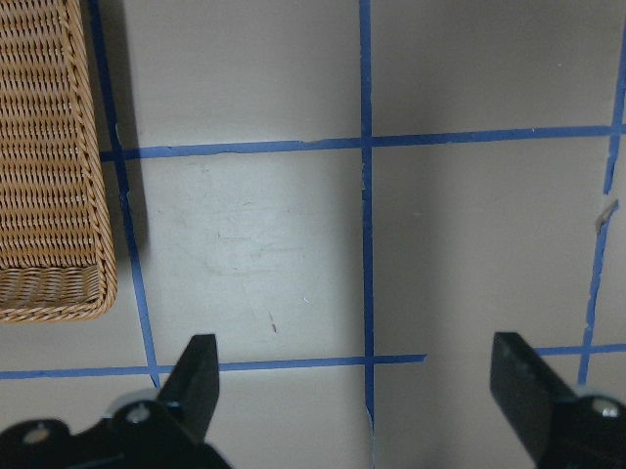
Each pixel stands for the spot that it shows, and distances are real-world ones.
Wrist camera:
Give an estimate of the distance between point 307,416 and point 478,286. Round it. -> About 24 centimetres
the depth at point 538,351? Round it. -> About 50 centimetres
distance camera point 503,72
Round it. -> About 42 centimetres
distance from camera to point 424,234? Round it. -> About 46 centimetres
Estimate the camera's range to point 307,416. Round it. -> About 52 centimetres
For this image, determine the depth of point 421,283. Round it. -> About 47 centimetres
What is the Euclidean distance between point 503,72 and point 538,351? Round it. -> About 30 centimetres
